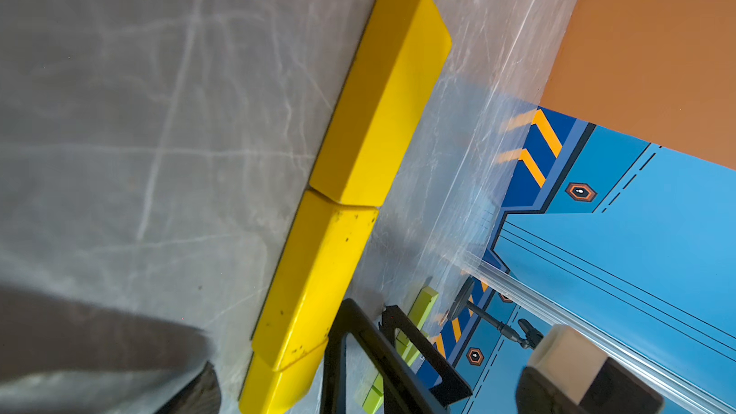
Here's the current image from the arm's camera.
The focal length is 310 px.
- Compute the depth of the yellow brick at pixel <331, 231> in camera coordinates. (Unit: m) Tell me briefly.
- About 0.095 metres.
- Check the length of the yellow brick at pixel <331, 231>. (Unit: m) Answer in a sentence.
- My estimate is 0.060 metres.
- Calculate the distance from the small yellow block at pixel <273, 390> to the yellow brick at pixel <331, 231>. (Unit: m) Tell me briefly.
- Roughly 0.063 metres.
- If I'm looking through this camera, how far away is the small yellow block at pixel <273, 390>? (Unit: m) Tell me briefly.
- About 0.112 metres.
